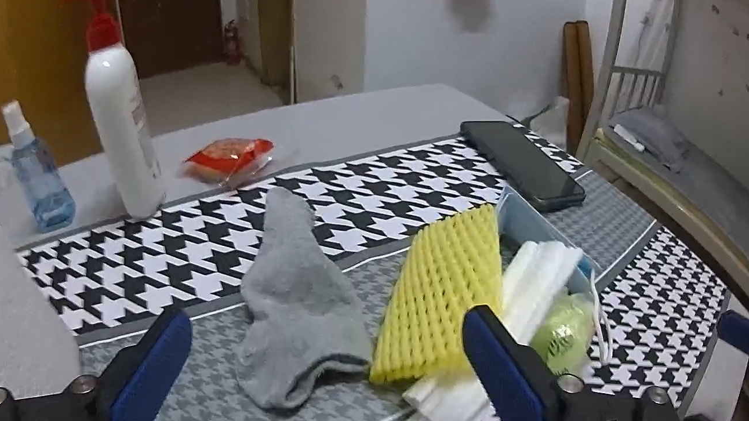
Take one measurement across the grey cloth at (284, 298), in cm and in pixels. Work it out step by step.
Actual span: about 7.1 cm
Edges: (243, 296), (361, 303)
Apparent span = sqrt((361 - 243)^2 + (303 - 296)^2) = 118 px
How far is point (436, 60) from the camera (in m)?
1.39
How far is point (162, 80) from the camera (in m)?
3.14
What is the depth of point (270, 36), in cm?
248.8
